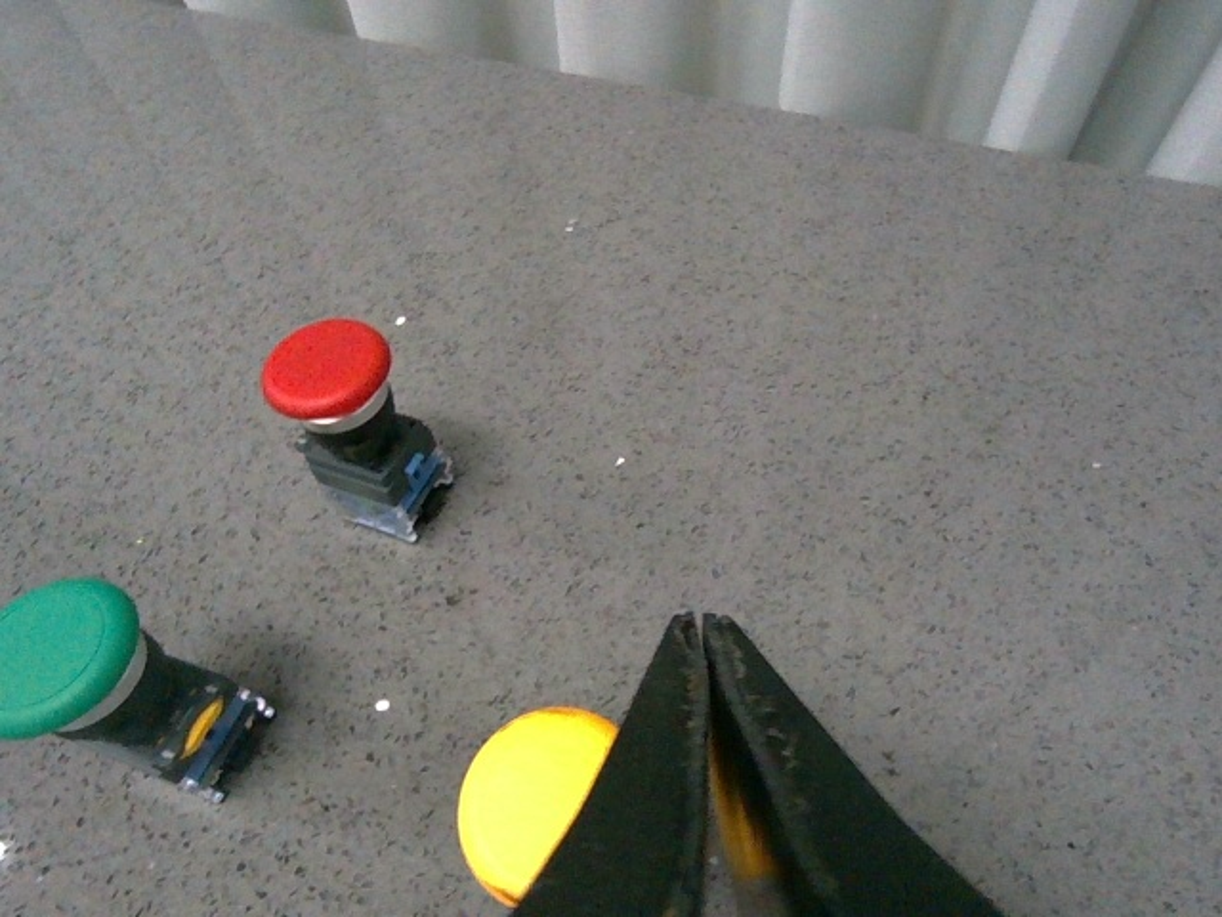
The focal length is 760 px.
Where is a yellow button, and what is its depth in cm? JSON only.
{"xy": [527, 782], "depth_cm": 15.3}
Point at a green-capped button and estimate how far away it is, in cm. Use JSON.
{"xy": [69, 635], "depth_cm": 17.7}
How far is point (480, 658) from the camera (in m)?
0.252
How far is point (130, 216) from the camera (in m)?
0.414
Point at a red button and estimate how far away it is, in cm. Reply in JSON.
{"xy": [329, 367], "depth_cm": 22.5}
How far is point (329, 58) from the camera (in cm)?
51.3
